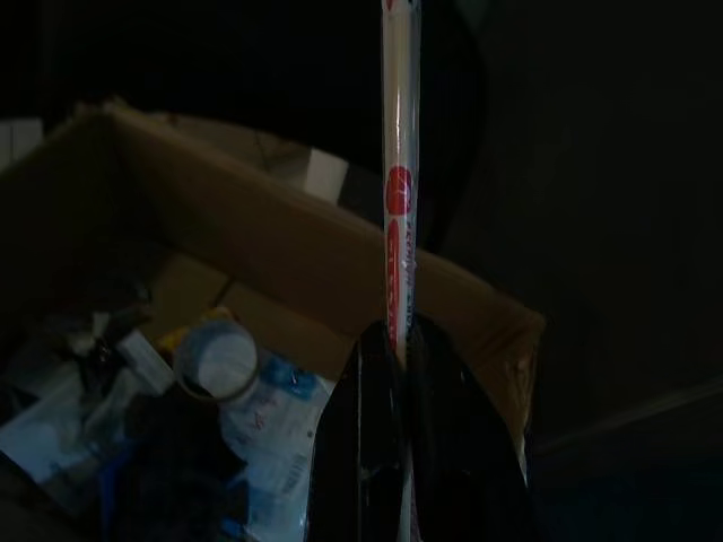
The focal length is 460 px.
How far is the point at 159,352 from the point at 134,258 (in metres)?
0.104

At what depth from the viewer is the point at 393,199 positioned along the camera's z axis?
0.091 meters

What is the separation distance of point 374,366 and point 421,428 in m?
0.016

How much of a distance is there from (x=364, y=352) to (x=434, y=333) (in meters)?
0.014

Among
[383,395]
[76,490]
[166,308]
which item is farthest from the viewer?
[166,308]

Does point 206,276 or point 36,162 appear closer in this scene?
point 36,162

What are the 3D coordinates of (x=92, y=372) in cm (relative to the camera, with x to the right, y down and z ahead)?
(-21.3, 8.5, 36.8)

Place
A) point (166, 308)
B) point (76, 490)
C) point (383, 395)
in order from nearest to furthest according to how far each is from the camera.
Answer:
point (383, 395), point (76, 490), point (166, 308)

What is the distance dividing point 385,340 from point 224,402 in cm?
29.2

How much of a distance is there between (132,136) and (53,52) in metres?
0.081

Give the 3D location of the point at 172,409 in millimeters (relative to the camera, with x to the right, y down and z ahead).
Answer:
(-142, 109, 350)

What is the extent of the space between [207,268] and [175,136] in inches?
5.28

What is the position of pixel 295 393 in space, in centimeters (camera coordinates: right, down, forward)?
(-5.5, 11.0, 39.7)

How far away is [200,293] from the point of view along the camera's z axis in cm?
44.1

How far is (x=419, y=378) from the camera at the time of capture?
0.264ft

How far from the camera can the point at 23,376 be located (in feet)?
1.169

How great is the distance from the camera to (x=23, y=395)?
1.140 feet

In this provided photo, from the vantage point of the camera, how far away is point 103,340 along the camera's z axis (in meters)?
0.387

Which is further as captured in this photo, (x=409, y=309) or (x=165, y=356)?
(x=165, y=356)

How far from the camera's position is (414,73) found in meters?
0.089

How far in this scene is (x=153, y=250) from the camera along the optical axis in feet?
1.479

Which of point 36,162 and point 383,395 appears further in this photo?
point 36,162

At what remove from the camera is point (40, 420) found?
33.8 cm
